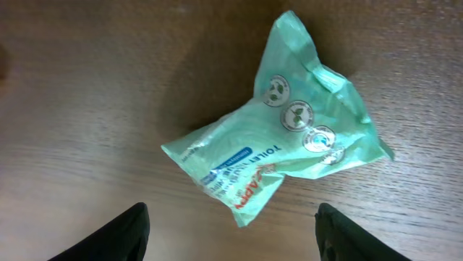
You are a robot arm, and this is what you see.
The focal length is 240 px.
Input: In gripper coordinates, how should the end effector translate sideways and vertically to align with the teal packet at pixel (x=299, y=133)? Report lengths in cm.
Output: The alignment correction needed for the teal packet at pixel (x=299, y=133) in the gripper frame is 3.3 centimeters right and 2.4 centimeters up.
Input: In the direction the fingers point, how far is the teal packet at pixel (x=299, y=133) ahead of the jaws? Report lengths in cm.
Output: Looks like 2.6 centimeters.
